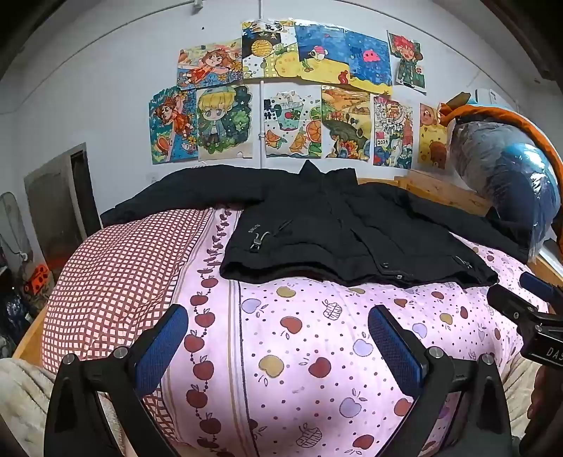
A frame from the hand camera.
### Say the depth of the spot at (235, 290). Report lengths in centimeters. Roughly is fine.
23 centimeters

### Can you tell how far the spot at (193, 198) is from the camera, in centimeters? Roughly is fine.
44 centimeters

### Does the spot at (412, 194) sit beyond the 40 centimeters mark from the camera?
yes

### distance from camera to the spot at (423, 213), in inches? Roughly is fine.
20 inches

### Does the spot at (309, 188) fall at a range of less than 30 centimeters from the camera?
no

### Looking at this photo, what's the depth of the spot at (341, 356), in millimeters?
164 millimeters

